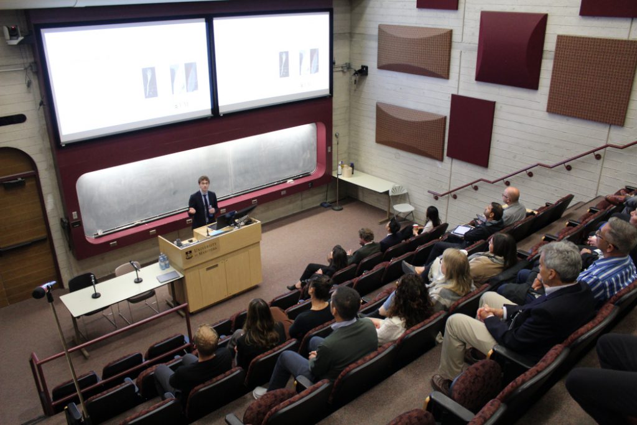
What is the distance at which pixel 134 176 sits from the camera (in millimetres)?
8352

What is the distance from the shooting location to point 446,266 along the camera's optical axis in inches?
175

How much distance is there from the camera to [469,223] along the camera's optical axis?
24.8ft

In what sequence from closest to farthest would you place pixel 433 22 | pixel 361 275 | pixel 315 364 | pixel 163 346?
1. pixel 315 364
2. pixel 163 346
3. pixel 361 275
4. pixel 433 22

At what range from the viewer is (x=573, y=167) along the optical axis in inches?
303

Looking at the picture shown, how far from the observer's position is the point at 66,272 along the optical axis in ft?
26.2

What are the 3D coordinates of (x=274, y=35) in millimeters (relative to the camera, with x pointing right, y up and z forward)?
(-776, 3126, 9211)

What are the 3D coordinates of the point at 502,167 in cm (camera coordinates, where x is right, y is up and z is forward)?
(305, 75, 861)

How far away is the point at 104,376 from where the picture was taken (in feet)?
16.5

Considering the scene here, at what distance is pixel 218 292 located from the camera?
758cm

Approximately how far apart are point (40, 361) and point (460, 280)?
3.83m

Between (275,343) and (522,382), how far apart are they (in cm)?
225

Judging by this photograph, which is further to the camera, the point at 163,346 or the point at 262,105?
the point at 262,105

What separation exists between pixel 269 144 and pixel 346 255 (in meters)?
4.15

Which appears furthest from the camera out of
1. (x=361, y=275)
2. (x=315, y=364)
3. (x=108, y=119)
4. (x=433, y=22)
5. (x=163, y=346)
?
(x=433, y=22)

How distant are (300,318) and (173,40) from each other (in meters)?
5.33

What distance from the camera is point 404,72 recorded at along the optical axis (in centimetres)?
969

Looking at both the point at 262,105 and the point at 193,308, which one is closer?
the point at 193,308

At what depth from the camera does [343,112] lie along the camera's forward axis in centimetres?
1092

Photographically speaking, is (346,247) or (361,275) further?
(346,247)

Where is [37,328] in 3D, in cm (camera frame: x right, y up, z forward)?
(-382, -157, 705)

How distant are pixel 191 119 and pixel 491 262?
5449 mm

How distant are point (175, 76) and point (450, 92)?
15.1 ft
